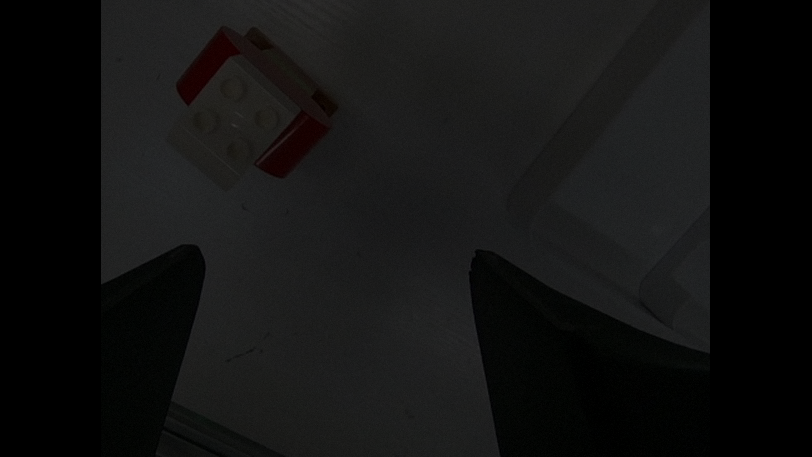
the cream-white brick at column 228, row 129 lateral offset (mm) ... left: 40
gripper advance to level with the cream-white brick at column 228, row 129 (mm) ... 54
